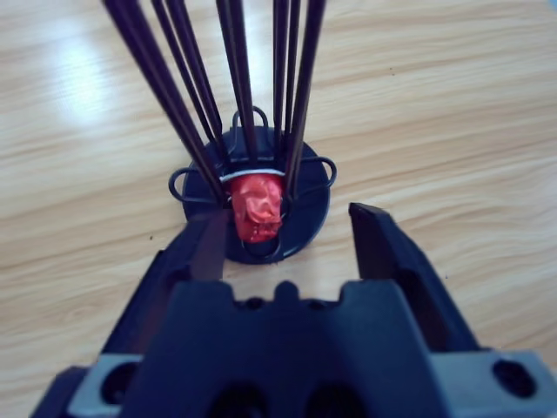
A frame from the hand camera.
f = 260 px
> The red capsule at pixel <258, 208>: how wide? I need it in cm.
around 2.4cm
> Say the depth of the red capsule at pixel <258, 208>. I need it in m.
around 0.119m
